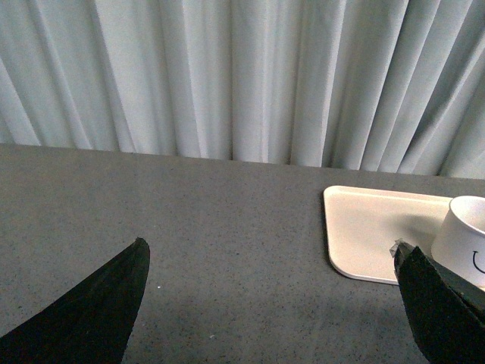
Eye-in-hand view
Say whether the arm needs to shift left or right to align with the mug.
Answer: In the photo, the mug is found to the right of the gripper.
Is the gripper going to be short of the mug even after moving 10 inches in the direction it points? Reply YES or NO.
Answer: NO
